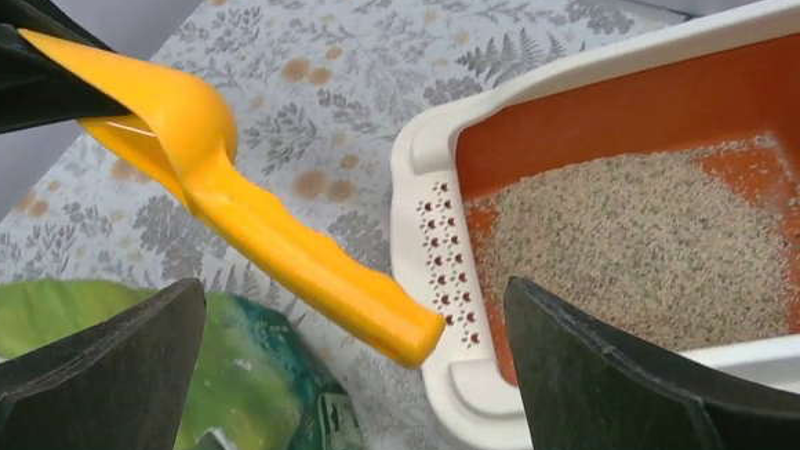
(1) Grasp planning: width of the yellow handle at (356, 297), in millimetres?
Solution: About 25 millimetres.
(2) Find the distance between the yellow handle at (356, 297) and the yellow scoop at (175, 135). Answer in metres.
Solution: About 0.094 metres.
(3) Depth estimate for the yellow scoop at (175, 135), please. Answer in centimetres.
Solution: About 21.1 centimetres.
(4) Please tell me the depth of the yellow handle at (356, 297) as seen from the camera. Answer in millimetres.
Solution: About 200 millimetres.
